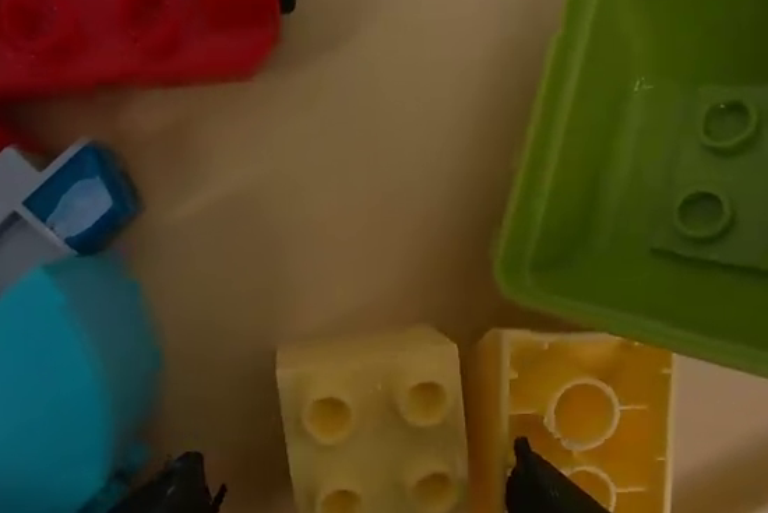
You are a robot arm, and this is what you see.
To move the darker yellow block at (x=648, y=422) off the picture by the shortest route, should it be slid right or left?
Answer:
Right
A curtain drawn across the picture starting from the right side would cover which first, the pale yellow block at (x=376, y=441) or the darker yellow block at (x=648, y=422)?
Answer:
The darker yellow block
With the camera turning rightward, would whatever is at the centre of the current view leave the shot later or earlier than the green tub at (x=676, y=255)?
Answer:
Earlier
